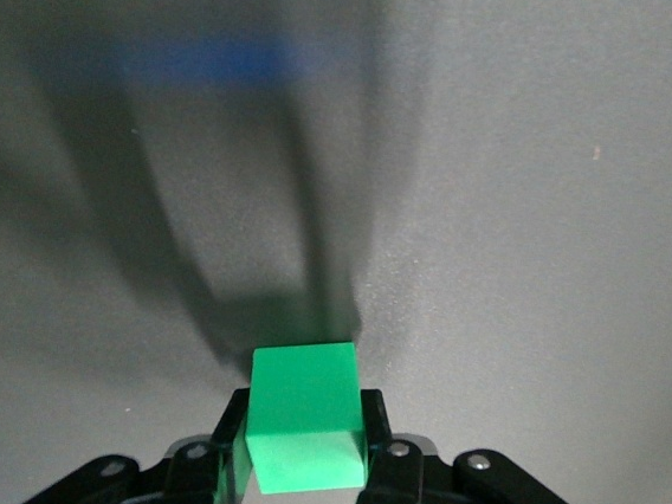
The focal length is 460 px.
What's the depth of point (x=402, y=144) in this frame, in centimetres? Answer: approx. 11.7 centimetres
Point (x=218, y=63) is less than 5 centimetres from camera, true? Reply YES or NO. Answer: NO
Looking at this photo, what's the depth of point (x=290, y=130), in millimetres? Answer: approx. 111 millimetres
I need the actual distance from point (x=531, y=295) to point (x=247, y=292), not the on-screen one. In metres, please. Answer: approx. 0.094 metres
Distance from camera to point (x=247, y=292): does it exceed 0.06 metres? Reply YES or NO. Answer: YES
